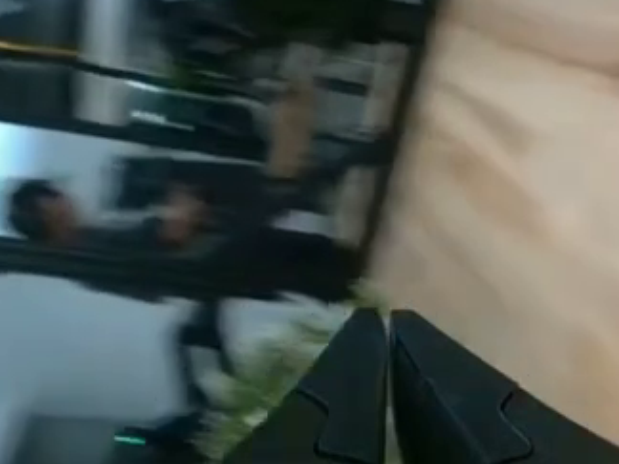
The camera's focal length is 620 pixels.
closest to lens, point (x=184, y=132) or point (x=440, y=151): point (x=440, y=151)
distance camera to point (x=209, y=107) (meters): 2.67
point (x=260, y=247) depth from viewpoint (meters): 0.84
